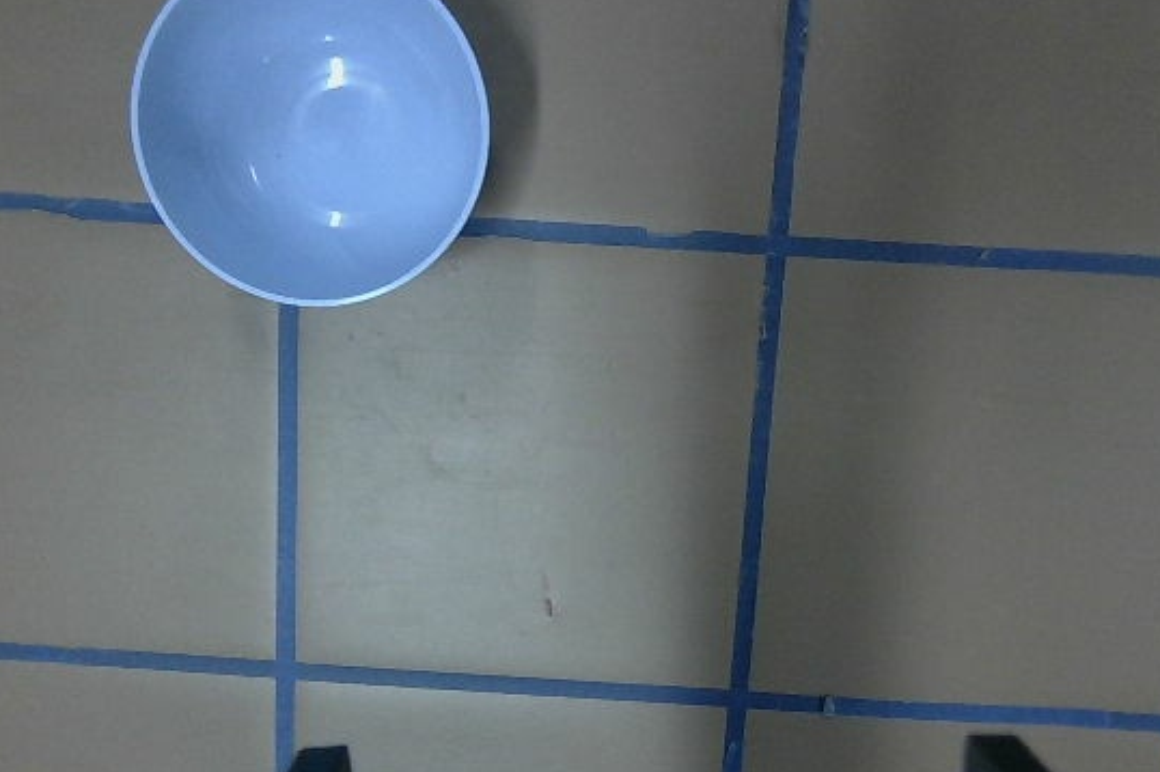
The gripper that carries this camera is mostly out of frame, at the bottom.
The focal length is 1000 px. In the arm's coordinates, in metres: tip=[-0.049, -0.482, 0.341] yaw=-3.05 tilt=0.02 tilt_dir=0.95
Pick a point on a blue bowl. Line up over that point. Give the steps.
Blue bowl: pixel (311, 119)
Where the gripper would land: (610, 430)
Offset right in the image ≈ -0.139 m
Offset up in the image ≈ 0.154 m
Image right, in the arm's axes = (cos(yaw), sin(yaw)) = (cos(-3.05), sin(-3.05)) = (-0.996, -0.091)
Image up, in the arm's axes = (-sin(yaw), cos(yaw)) = (0.091, -0.996)
Move = offset right × image right + offset up × image up = -0.139 × (-0.996, -0.091) + 0.154 × (0.091, -0.996) = (0.152, -0.141) m
Target = tip + move = (-0.049, -0.482) + (0.152, -0.141) = (0.103, -0.623) m
Distance to move = √(0.152² + (-0.141)²) = 0.207 m
Lined up before moving (within 0.02 m)? 0.207 ≥ 0.02, so no
